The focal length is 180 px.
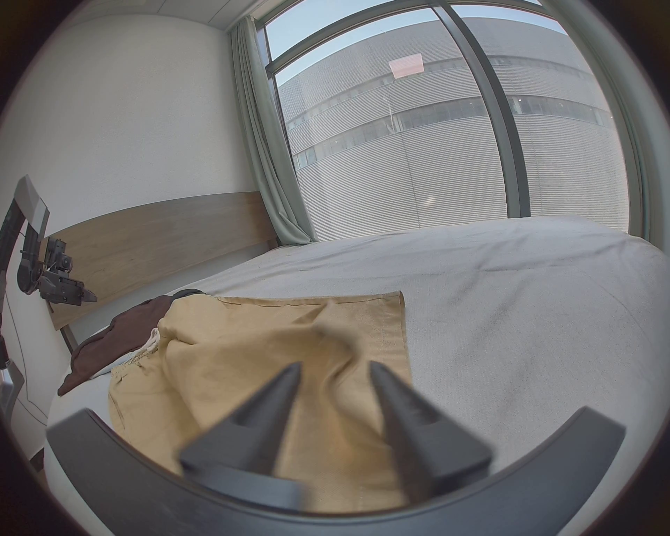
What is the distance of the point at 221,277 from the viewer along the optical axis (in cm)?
75.5

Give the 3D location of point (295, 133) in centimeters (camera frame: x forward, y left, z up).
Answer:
(119.3, 30.9, 104.5)

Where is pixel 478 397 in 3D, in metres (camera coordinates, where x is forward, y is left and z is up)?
(0.090, -0.104, -0.093)

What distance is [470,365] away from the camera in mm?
119

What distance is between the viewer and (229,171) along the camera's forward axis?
1105 millimetres

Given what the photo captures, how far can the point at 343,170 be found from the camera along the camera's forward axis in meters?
1.142

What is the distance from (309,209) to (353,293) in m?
1.154

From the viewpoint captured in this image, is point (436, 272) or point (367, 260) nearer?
point (436, 272)

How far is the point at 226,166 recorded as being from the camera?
42.61 inches

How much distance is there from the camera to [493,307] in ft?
0.576

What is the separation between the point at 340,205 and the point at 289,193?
0.367 metres

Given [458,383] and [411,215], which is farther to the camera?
[411,215]

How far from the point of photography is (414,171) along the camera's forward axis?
950 millimetres

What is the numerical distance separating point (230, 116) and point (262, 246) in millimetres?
1134

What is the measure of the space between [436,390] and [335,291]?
0.256 m

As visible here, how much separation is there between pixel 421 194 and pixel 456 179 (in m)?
0.231

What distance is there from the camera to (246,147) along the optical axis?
3.869 ft

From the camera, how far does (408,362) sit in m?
0.147

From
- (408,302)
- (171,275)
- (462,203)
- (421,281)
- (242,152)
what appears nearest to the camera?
(408,302)

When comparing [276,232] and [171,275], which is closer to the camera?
[171,275]

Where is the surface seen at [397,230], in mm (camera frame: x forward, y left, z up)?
(1107, -399, 243)

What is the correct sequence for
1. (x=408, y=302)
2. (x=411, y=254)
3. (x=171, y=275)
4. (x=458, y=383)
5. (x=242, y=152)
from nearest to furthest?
(x=458, y=383) < (x=408, y=302) < (x=411, y=254) < (x=171, y=275) < (x=242, y=152)

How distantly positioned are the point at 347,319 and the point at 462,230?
0.669 metres
